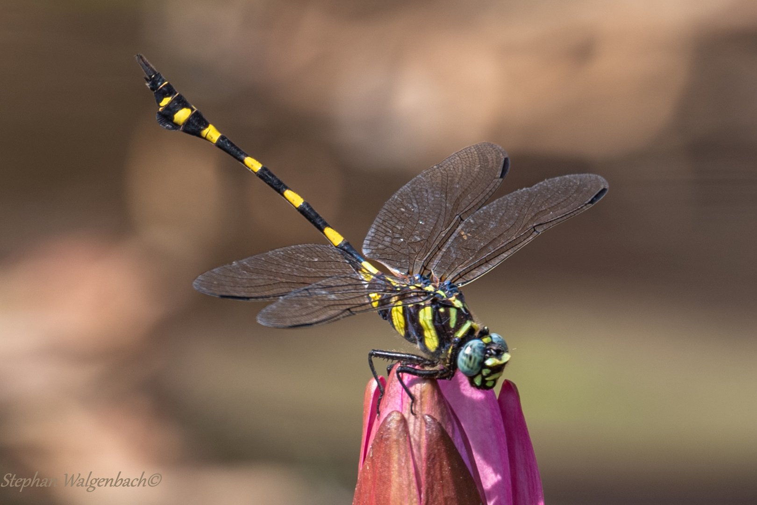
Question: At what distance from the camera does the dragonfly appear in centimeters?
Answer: 16.2 centimetres

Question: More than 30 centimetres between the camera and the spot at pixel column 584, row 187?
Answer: No

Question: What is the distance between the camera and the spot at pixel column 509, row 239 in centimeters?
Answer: 15.3 centimetres

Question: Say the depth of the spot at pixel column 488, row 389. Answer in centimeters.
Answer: 12.4 centimetres

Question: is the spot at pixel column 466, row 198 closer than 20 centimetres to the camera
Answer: Yes

